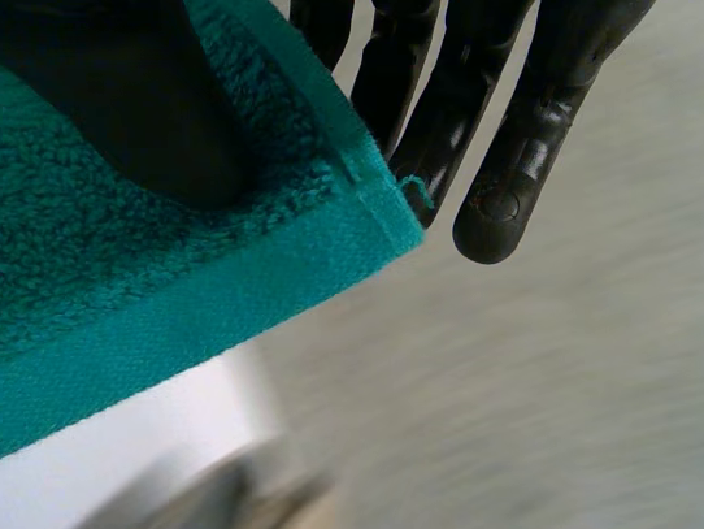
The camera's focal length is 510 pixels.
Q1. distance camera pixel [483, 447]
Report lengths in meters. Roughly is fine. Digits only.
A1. 0.61

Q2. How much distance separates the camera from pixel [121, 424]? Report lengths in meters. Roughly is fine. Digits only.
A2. 0.37

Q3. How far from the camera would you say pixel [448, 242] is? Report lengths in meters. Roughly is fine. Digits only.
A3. 0.58

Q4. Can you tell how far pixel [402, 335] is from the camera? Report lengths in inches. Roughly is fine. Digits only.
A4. 24

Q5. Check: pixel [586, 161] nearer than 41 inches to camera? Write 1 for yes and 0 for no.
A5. 1

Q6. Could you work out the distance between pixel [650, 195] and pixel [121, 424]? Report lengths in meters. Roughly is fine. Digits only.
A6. 0.55

